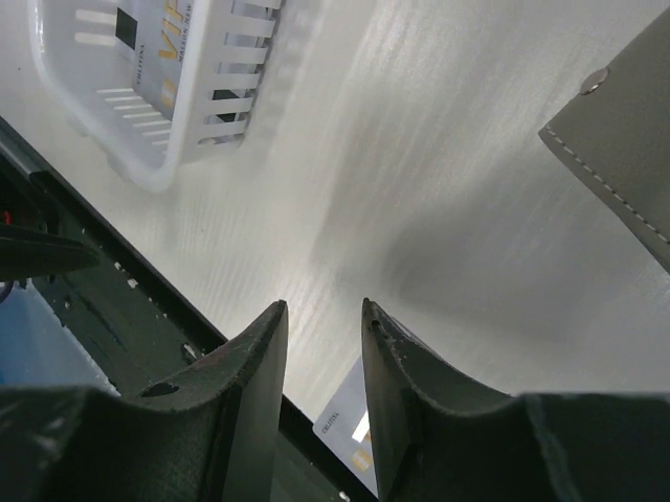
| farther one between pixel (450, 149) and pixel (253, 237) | pixel (253, 237) |
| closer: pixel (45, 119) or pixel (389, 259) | pixel (389, 259) |
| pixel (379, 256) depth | 0.151 m |
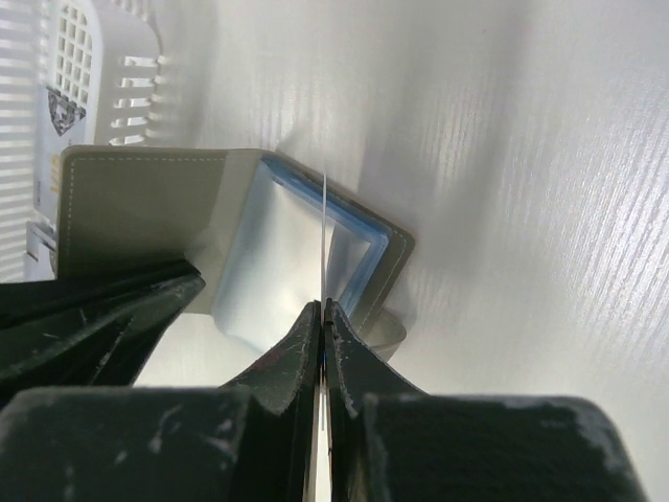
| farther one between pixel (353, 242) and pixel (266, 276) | pixel (266, 276) |
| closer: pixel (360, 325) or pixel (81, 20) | pixel (360, 325) |
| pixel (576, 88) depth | 0.131 m |
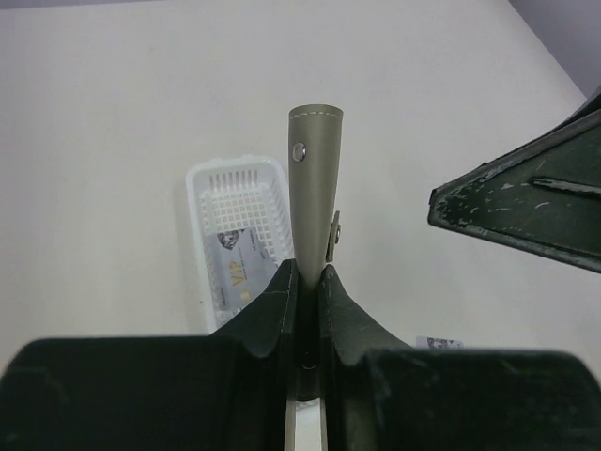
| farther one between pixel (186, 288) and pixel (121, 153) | pixel (121, 153) |
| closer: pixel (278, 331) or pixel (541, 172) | pixel (278, 331) |
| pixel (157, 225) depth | 0.405 m |
